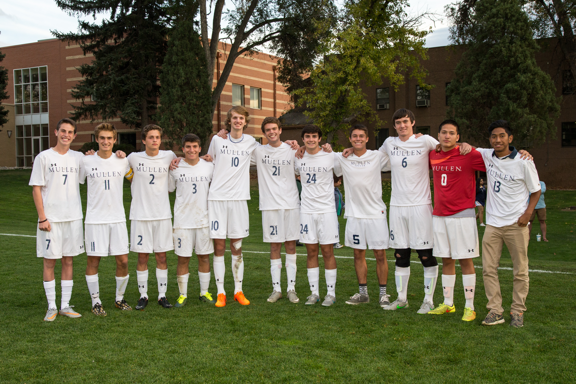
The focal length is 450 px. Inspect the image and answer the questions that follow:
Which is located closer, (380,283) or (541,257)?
(380,283)

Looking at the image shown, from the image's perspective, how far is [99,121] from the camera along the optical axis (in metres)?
30.3

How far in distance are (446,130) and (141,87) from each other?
2132cm

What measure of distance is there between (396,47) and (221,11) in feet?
30.7

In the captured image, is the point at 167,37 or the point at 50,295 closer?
the point at 50,295

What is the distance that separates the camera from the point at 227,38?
2434cm

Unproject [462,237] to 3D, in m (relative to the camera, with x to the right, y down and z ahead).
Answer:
(1.88, 0.49, 4.82)

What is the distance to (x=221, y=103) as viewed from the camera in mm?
32500

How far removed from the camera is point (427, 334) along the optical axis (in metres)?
4.39

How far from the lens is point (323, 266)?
8.21 m

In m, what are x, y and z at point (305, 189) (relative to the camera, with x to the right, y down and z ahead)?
(0.22, -0.03, 5.62)

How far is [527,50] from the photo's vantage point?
74.0ft

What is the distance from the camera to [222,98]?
32.7 meters

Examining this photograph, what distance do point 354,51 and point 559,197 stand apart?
12319 millimetres

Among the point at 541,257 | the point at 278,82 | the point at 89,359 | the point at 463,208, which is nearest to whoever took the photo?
the point at 89,359

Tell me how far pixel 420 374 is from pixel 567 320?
2.27 metres

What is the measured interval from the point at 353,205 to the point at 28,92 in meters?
36.3

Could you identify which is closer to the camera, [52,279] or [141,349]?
[141,349]

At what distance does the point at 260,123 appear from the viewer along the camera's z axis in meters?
38.6

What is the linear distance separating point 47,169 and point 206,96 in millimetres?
19752

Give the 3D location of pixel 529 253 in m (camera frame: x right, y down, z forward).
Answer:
(5.51, 1.40, 10.19)

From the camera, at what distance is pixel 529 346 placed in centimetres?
402

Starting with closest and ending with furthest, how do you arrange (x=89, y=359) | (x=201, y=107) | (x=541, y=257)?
(x=89, y=359) → (x=541, y=257) → (x=201, y=107)
